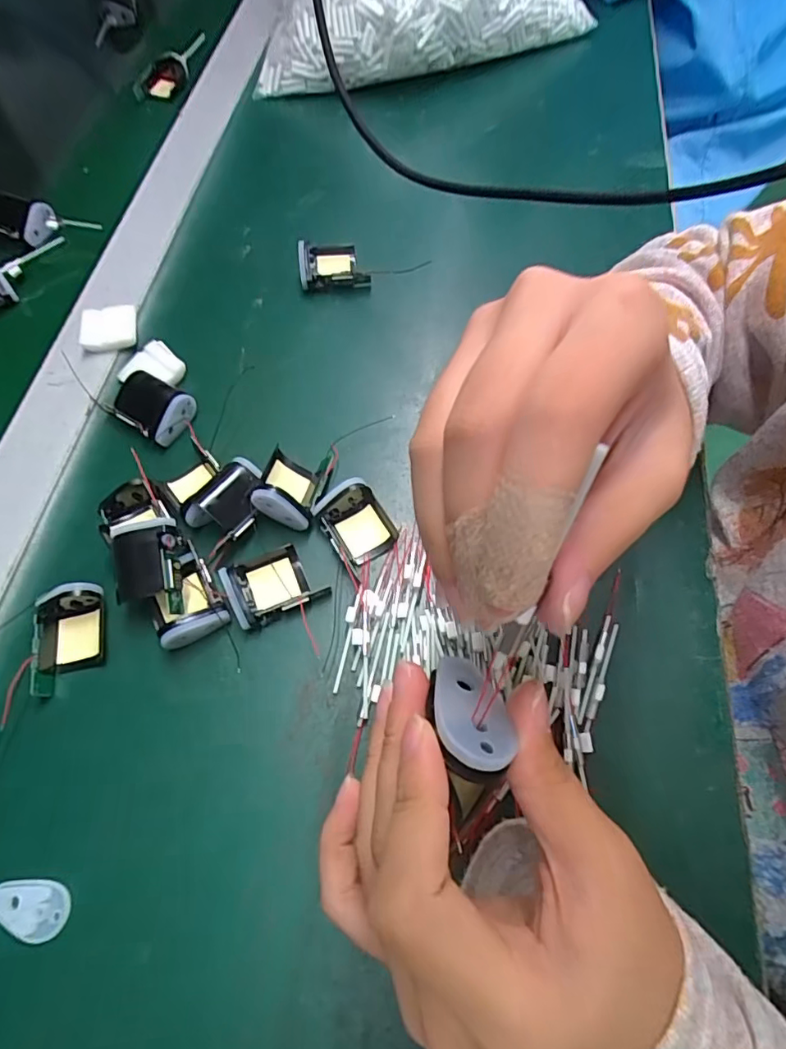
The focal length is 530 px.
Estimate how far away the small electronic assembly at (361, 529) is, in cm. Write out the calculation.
Edges: (333, 489), (377, 557)
True span ≈ 4.7 cm
Span in pixels = √((377 − 333)² + (557 − 489)²) = 81 px
Distance = focal length × true span ÷ span in pixels = 530 × 4.7 ÷ 81 = 30.8 cm
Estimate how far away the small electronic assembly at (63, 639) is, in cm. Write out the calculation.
Edges: (54, 587), (52, 694)
True span ≈ 5.6 cm
Span in pixels = √((54 − 52)² + (694 − 587)²) = 107 px
Distance = focal length × true span ÷ span in pixels = 530 × 5.6 ÷ 107 = 27.7 cm
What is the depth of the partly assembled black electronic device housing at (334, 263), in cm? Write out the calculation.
Edges: (299, 275), (370, 275)
True span ≈ 5.4 cm
Span in pixels = 370 − 299 = 71 px
Distance = focal length × true span ÷ span in pixels = 530 × 5.4 ÷ 71 = 40.3 cm
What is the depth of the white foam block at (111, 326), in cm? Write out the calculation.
Edges: (79, 329), (136, 329)
True span ≈ 4.0 cm
Span in pixels = 136 − 79 = 57 px
Distance = focal length × true span ÷ span in pixels = 530 × 4.0 ÷ 57 = 37.2 cm
